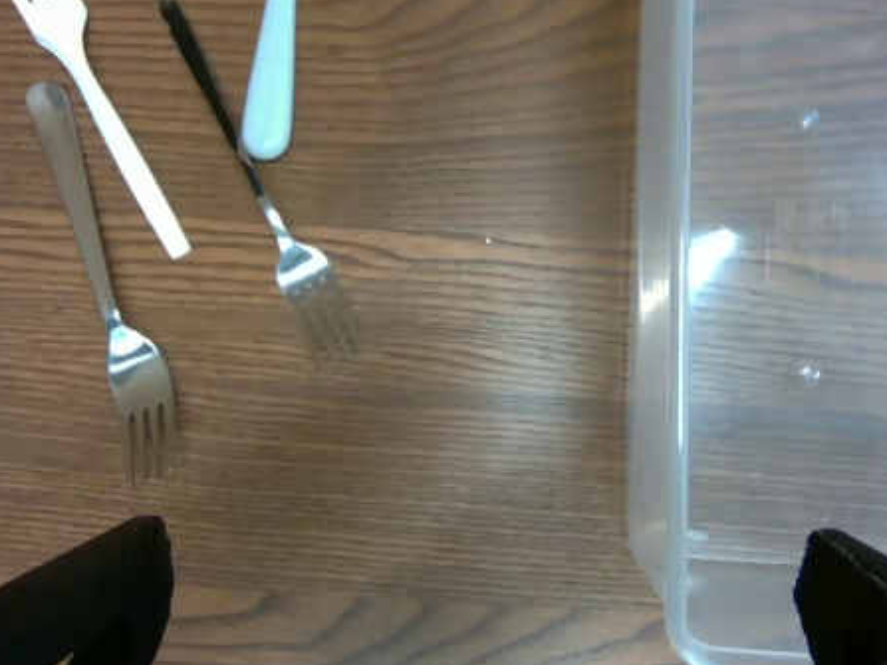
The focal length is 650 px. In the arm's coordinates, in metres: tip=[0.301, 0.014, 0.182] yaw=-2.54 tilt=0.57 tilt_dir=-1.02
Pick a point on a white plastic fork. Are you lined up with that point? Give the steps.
White plastic fork: at (52, 30)
Where the gripper would land: (471, 449)
Error right in the picture ≈ -0.197 m
Error up in the picture ≈ 0.191 m
Picture right, in the arm's axes = (cos(yaw), sin(yaw)) = (cos(-2.54), sin(-2.54)) = (-0.824, -0.566)
Picture up, in the arm's axes = (-sin(yaw), cos(yaw)) = (0.566, -0.824)
Move = error right * picture right + error up * picture up = -0.197 * (-0.824, -0.566) + 0.191 * (0.566, -0.824) = (0.270, -0.046) m
Target = tip + move = (0.301, 0.014) + (0.270, -0.046) = (0.571, -0.032) m
Distance to move = sqrt(0.270^2 + (-0.046)^2) = 0.274 m
Lined up (within 0.02 m)? 0.274 >= 0.02, so no
